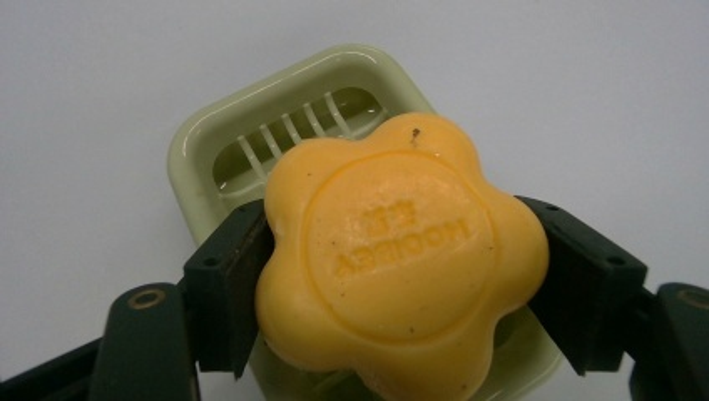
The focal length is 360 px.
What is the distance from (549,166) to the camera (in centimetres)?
14.5

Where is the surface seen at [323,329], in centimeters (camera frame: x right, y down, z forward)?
(-0.5, 2.2, 6.1)

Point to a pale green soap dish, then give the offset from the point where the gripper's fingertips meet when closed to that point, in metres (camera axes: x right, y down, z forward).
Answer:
(251, 142), offset (-0.046, -0.028, 0.015)

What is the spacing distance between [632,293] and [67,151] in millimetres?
192

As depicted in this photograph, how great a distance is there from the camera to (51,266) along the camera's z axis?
0.13 meters

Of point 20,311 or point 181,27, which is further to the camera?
point 181,27

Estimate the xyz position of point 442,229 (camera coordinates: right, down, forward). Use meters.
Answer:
(0.015, 0.005, 0.064)

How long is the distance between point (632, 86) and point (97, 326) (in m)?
0.23

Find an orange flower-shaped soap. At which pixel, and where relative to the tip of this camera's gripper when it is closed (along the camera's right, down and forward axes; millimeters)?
(402,258), offset (-1, 3, -50)

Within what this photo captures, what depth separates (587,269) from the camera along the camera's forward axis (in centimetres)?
6.8

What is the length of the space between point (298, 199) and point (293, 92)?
6.7 centimetres

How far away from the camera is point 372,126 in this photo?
0.431ft

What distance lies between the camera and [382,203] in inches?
2.57

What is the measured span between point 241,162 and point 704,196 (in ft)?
0.58

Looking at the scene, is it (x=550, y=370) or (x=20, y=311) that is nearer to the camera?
(x=550, y=370)

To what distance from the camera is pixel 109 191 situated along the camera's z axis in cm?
14.3

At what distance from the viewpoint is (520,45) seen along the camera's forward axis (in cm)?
16.2

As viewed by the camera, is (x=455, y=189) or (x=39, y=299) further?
(x=39, y=299)

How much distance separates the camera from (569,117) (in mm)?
151
